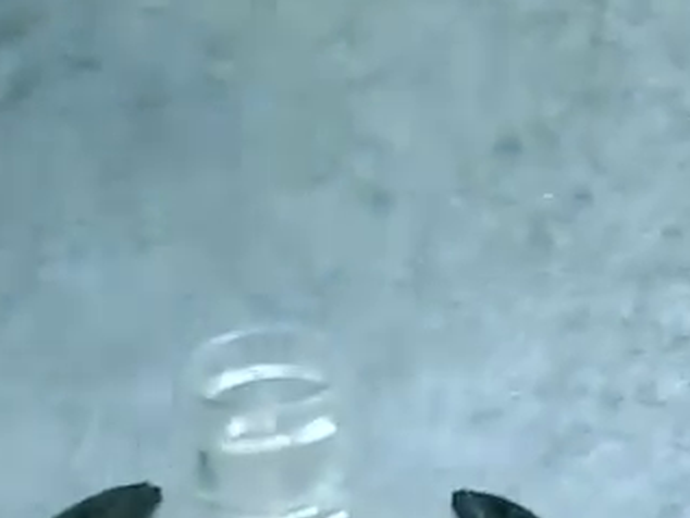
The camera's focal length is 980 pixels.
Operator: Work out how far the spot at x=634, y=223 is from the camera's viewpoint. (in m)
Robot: 0.208 m
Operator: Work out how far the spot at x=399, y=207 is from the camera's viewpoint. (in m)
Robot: 0.204 m
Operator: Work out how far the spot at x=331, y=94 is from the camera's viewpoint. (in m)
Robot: 0.202 m
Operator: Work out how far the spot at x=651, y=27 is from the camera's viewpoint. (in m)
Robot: 0.205 m
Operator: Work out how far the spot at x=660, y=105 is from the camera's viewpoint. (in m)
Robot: 0.206 m
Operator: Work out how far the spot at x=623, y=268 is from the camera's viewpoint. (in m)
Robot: 0.208 m
